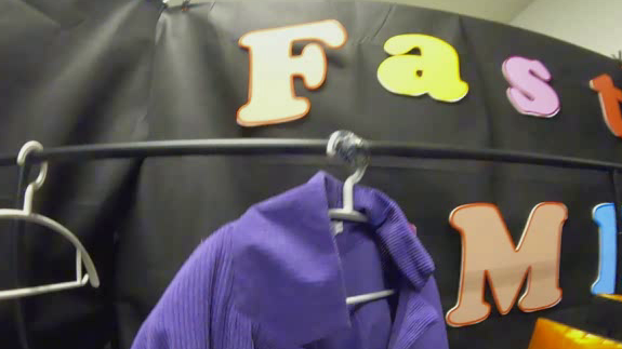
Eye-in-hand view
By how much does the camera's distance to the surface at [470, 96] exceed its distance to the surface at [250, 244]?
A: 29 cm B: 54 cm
B
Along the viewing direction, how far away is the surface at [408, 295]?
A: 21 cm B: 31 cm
B
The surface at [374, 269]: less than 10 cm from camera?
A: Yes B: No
B
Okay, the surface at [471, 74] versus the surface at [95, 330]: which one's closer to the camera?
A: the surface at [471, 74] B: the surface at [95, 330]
B
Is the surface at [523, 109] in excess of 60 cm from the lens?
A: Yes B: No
A
